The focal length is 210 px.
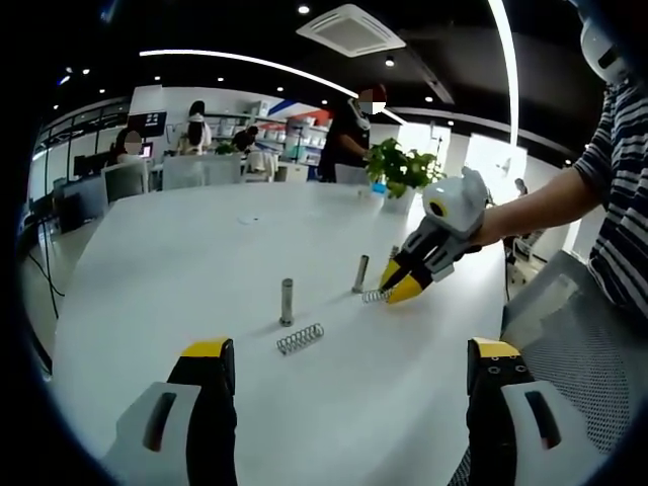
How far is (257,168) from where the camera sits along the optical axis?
252.5 cm

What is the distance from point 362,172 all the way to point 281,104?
13.894ft

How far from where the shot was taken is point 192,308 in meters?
0.209

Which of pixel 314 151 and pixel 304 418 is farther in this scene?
pixel 314 151

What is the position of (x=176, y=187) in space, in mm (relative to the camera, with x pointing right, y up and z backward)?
(-848, 316, -804)

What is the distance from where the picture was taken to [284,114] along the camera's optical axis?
14.086 feet

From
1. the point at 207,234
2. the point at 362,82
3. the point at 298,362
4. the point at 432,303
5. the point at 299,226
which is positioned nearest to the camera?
the point at 298,362

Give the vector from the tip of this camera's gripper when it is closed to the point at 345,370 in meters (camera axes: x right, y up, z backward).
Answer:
(-0.002, -0.060, -0.072)

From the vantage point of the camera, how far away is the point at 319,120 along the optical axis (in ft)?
14.953

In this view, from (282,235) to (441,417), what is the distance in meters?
0.445

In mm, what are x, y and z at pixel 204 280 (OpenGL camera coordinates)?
(-205, -45, -262)

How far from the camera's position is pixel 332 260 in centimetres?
40.0

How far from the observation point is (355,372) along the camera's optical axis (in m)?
0.187

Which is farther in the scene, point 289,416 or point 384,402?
point 384,402

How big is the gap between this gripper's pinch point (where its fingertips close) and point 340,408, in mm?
83

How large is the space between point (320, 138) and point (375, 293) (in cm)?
492.4

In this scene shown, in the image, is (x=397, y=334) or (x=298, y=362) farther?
(x=397, y=334)

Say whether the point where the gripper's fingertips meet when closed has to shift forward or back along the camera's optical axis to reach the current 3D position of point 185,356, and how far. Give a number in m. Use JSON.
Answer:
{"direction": "back", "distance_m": 0.042}

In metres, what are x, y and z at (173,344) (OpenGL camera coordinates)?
(-0.177, -0.098, -0.153)

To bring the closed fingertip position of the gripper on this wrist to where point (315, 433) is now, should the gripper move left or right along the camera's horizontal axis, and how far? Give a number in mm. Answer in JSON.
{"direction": "left", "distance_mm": 26}

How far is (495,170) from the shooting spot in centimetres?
300.2

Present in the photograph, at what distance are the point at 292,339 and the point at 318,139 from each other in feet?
16.559

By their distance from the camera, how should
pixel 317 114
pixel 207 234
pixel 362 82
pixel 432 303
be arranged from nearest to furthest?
pixel 432 303
pixel 207 234
pixel 362 82
pixel 317 114

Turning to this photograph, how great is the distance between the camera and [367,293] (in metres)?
0.315

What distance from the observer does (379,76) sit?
2876 mm

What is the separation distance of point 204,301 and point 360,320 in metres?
0.205

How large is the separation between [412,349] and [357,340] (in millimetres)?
67
